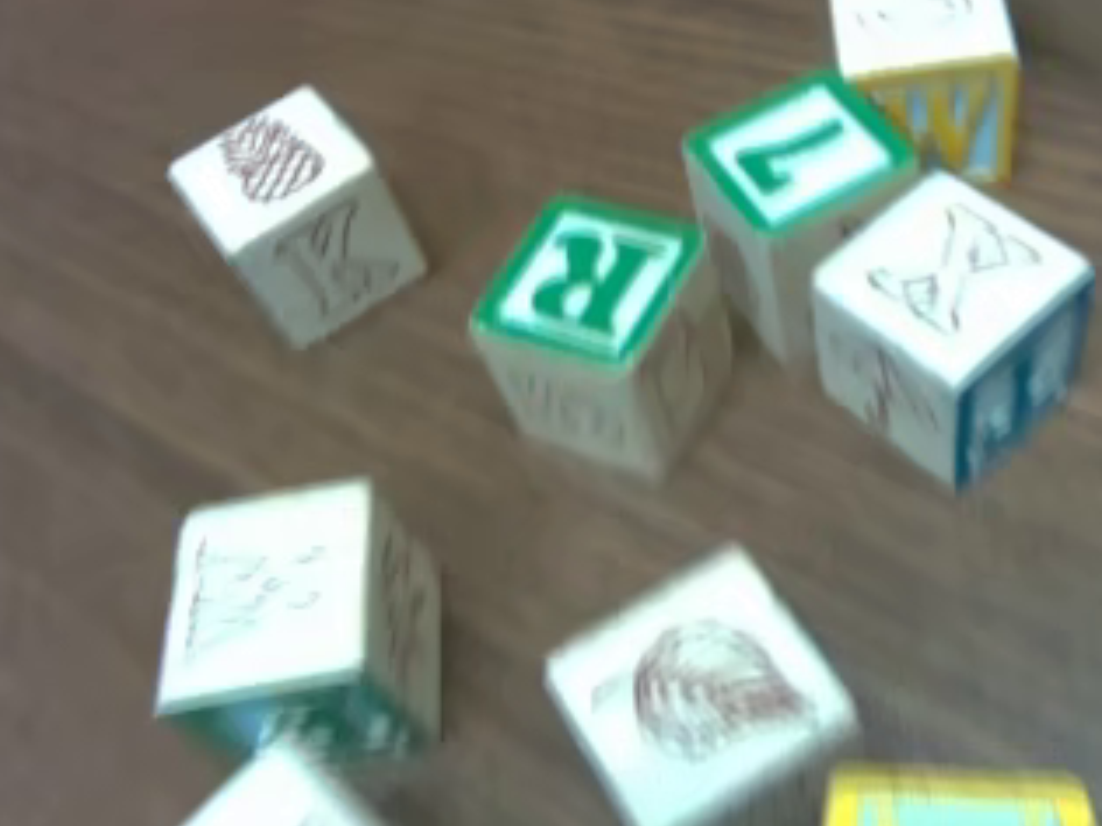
Pushed sideways the long way to the frame's border, which border does the green-edged white block near (306,600) hit, right or left?
right
Filling the blank in 'the cream cube near (697,687) is to the ___ of the white cube near (285,187)', which word makes it true, left or right?
right
Which way should the gripper drift, left or right, to steer clear of the white cube near (285,187)?
right
If this shot were printed on clear film and looked at from the front, would the green-edged white block near (306,600) appear on the right or left of the cream cube near (697,687)?
left
